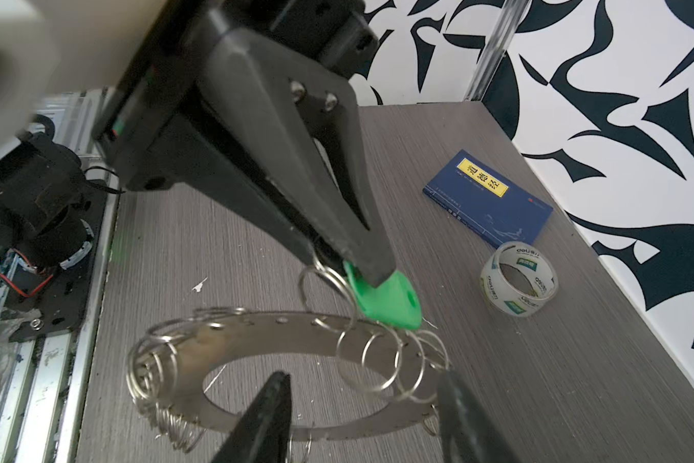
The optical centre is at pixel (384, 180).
Assuming the axes x forward, y left, z up, what is the location of the tape roll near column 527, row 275 in cm relative to the camera?
(51.6, -24.1, -11.9)
Estimate where the blue book is relative to the camera in 3D, returning x, y, z in cm with axes x forward, y left, z up.
(59.1, -18.7, -0.6)
